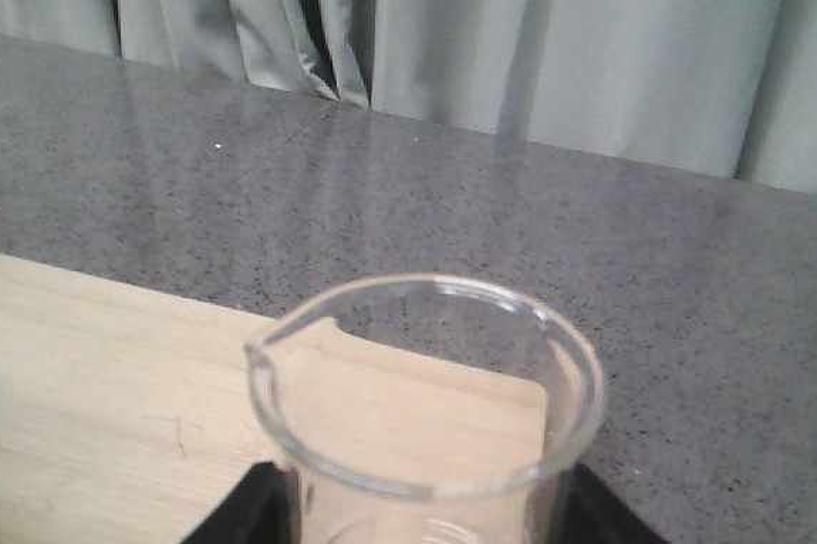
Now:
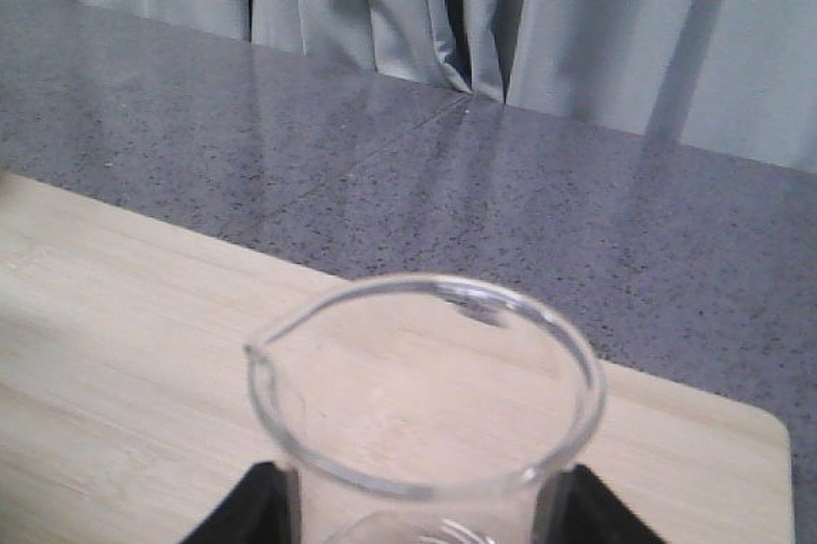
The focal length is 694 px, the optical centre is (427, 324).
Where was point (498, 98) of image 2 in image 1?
[363, 104]
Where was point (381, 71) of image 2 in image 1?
[252, 82]
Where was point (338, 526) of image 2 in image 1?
moved
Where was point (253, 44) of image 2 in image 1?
[124, 60]
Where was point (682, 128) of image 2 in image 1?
[527, 126]
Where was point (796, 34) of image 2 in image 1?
[612, 41]
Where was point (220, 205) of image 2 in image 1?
[106, 238]
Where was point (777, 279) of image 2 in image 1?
[591, 265]
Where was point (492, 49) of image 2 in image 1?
[353, 60]
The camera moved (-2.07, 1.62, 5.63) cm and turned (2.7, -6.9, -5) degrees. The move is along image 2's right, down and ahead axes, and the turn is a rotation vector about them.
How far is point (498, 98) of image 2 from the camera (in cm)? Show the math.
In image 1: (363, 104)
Lens distortion: small
Corrected for the turn = (363, 104) rotated by (-2.7, 6.9, 5) degrees = (465, 139)
Parallax in y = 139 - 98 = 41 px
Pixels from centre = 139 - 324 = -185 px
Depth = (focal length * move down - pixels from centre * move ahead) / parallax = (694 * 1.62 - (-185) * 5.63) / 41 = (1124.28 - (-1041.55)) / 41 = 2165.83 / 41 = 52.8 cm
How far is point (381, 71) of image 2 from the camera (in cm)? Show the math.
In image 1: (252, 82)
Lens distortion: small
Corrected for the turn = (252, 82) rotated by (-2.7, 6.9, 5) degrees = (360, 113)
Parallax in y = 113 - 71 = 42 px
Pixels from centre = 113 - 324 = -211 px
Depth = (focal length * move down - pixels from centre * move ahead) / parallax = (694 * 1.62 - (-211) * 5.63) / 42 = (1124.28 - (-1187.93)) / 42 = 2312.21 / 42 = 55.1 cm
